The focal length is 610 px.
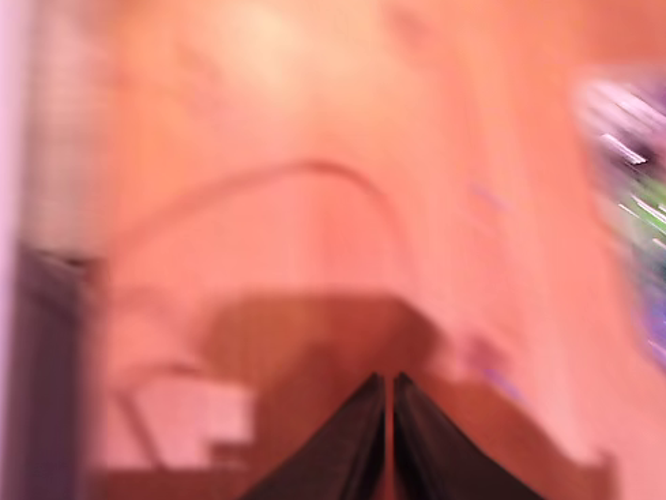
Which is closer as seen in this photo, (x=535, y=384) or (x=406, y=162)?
(x=535, y=384)

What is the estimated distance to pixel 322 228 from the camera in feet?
0.854

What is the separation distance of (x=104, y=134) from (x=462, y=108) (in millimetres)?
158

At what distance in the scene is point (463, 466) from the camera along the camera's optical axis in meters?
0.089

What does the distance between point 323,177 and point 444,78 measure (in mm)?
75

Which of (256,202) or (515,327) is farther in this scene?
(256,202)

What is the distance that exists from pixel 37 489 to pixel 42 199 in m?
0.114

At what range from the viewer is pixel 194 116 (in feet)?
0.914

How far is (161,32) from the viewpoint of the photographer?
293 mm

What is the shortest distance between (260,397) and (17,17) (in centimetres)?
20.8

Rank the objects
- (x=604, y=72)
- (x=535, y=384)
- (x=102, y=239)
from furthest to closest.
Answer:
(x=604, y=72) → (x=102, y=239) → (x=535, y=384)

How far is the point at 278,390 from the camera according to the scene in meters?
0.239

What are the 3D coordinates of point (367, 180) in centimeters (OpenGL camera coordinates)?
(1.5, 3.0, -26.7)

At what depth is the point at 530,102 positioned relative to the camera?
27.8cm

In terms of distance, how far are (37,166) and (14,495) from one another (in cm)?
13.1

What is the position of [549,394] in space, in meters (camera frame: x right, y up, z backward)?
(0.085, -0.056, -0.235)

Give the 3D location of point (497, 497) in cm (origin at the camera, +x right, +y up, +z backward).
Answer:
(2.2, -3.3, -8.0)

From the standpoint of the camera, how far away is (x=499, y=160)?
0.882 feet

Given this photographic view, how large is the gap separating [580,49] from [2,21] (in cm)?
26.5

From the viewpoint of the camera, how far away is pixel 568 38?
11.38 inches

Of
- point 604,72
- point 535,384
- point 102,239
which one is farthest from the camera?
point 604,72

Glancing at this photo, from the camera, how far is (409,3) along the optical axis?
29.7 cm

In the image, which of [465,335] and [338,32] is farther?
[338,32]
